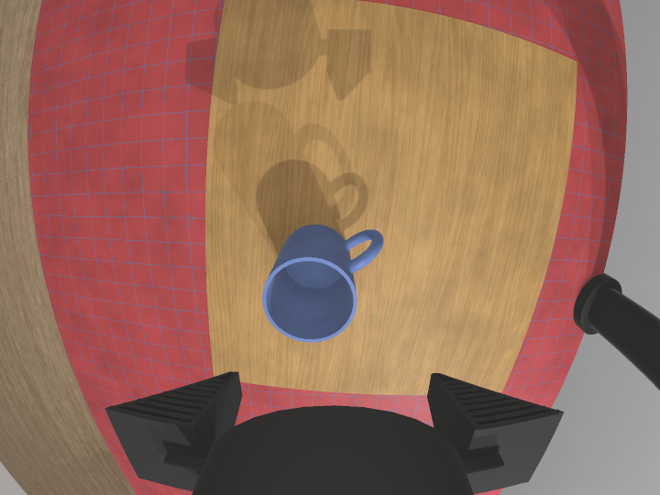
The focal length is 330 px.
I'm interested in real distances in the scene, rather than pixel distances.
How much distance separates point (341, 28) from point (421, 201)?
0.652ft

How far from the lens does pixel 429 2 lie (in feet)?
0.897

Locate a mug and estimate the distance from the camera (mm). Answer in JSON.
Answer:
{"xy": [313, 286], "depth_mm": 361}

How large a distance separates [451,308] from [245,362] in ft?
0.871

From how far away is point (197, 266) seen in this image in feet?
1.185

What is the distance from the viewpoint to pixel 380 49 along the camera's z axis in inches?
11.43

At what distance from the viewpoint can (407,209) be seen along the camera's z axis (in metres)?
0.339

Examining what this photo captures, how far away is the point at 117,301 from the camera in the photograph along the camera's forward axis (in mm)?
377

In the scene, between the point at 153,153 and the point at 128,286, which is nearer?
the point at 153,153

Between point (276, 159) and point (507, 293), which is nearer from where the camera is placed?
point (276, 159)

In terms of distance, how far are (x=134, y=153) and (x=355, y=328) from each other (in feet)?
1.081

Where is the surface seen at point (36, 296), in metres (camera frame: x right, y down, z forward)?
(-1.732, 0.289, 1.396)

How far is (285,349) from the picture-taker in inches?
15.38

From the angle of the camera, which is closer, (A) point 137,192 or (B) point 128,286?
(A) point 137,192

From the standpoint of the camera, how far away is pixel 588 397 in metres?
0.455

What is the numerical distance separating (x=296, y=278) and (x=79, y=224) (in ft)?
0.979

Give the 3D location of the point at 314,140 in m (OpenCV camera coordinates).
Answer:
(-0.015, -0.107, 0.319)

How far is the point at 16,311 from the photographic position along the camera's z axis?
4.711 feet
